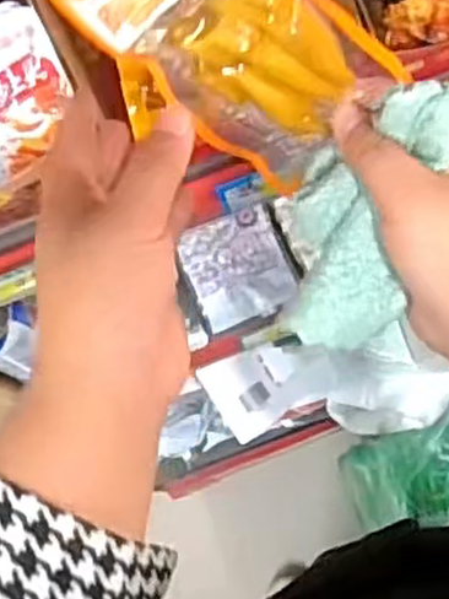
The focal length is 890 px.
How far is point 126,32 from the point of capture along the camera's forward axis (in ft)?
1.26

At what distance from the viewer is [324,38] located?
1.203 feet

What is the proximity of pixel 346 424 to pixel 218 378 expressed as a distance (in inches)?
8.12

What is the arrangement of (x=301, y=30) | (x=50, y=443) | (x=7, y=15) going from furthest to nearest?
1. (x=7, y=15)
2. (x=301, y=30)
3. (x=50, y=443)

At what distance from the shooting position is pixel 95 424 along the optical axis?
333 mm

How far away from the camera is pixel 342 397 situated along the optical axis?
1.16m

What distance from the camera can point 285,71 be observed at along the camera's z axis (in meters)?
0.38

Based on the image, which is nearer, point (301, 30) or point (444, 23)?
point (301, 30)

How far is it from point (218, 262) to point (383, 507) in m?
0.47

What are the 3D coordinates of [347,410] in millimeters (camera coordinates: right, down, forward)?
(162, 145, 1163)

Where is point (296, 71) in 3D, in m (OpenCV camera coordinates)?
(0.031, -0.097, 0.378)

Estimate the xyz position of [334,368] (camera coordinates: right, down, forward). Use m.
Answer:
(0.143, 0.089, 1.151)

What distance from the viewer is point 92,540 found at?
33.4 centimetres

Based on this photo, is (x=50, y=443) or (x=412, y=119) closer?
(x=50, y=443)

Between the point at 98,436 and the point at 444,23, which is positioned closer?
the point at 98,436

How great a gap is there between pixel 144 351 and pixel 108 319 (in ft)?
0.07

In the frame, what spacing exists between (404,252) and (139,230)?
0.383ft

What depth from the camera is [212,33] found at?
372mm

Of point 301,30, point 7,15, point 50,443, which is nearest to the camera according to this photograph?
point 50,443

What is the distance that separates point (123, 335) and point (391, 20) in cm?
26.3

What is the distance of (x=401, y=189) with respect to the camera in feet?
1.23

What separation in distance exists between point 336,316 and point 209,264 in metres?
0.48

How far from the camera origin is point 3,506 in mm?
327
